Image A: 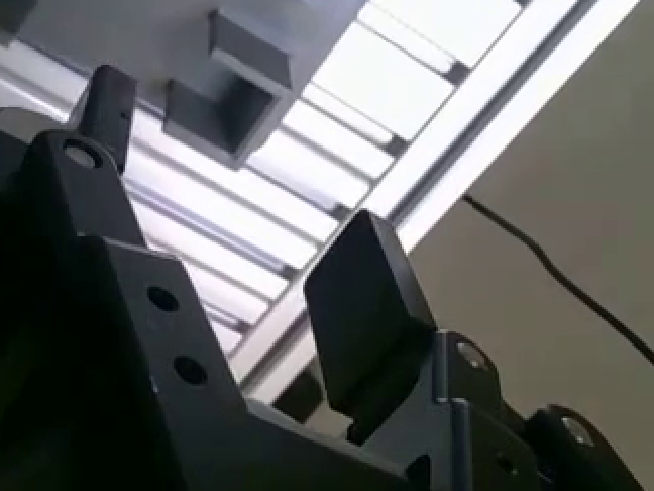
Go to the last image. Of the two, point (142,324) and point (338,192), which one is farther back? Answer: That would be point (338,192).
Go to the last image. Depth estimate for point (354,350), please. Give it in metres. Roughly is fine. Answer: That's 0.14 meters.
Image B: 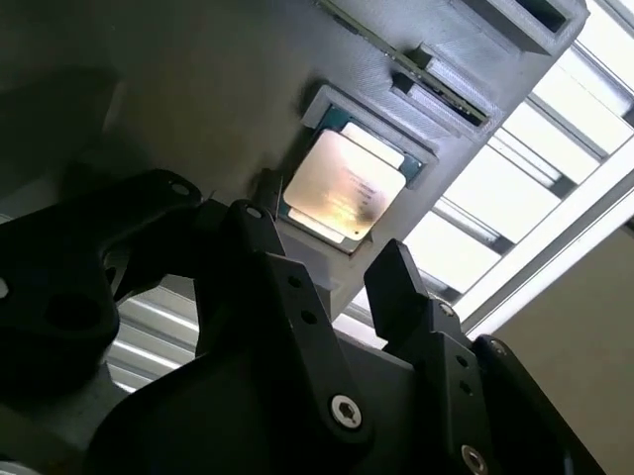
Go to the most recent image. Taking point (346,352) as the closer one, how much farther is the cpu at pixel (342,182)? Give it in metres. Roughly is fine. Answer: About 0.08 meters.
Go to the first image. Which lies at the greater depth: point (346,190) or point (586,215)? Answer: Point (586,215) is farther.
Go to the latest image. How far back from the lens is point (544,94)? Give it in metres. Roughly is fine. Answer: Looks like 0.17 meters.
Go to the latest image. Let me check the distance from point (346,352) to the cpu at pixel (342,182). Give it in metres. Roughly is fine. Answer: 0.09 meters or so.
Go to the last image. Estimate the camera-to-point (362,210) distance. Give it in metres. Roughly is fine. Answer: 0.17 meters.
